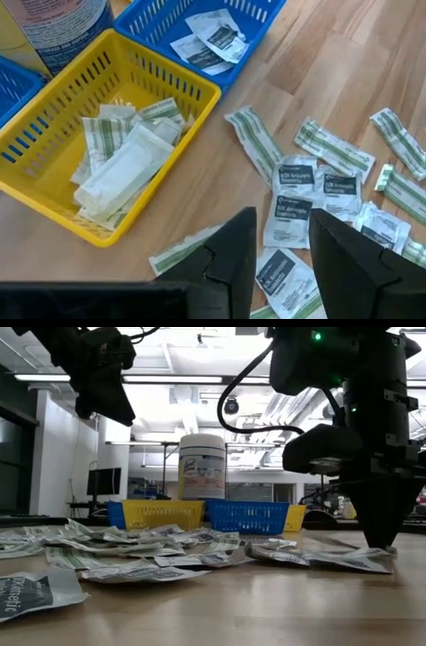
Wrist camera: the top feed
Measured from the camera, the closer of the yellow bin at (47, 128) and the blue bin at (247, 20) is the yellow bin.
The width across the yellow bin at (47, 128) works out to 11.7 cm.
